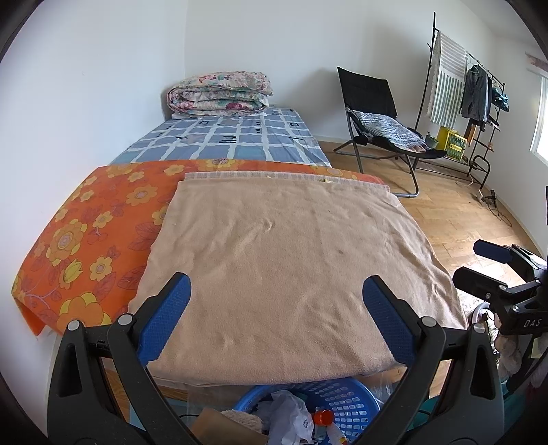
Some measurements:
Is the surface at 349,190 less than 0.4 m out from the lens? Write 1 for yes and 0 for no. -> 0
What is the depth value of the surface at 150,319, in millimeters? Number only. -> 68
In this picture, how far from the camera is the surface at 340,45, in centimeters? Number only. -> 136.0
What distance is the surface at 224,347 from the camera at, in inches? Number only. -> 9.9
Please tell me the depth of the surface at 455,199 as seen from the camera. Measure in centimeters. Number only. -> 138.7
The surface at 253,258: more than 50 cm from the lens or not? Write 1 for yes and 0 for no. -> 0
